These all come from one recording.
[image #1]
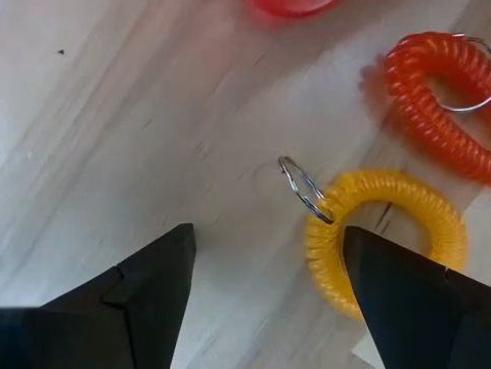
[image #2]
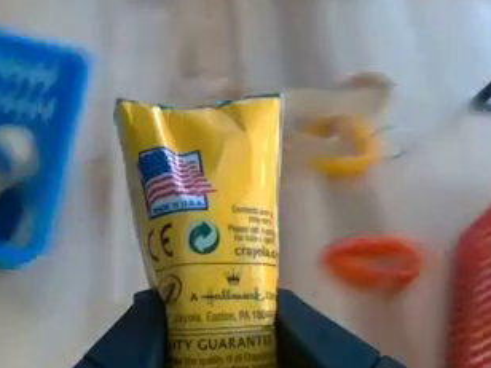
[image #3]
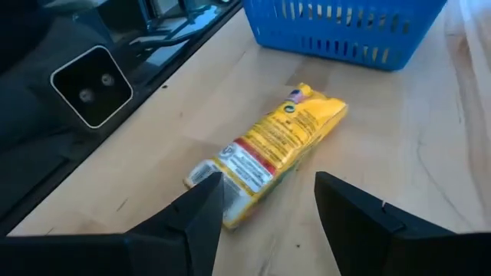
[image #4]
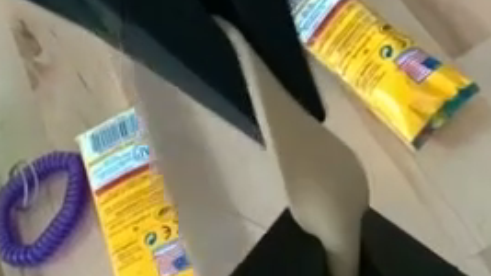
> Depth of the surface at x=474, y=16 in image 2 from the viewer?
Close to 482 millimeters.
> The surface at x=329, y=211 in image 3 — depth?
Around 90 millimeters.
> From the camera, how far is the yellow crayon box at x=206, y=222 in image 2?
90 millimeters or so.
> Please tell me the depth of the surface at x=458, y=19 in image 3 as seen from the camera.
The camera is 241 millimeters from the surface at x=458, y=19 in image 3.
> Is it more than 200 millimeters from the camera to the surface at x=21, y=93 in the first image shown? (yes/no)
No
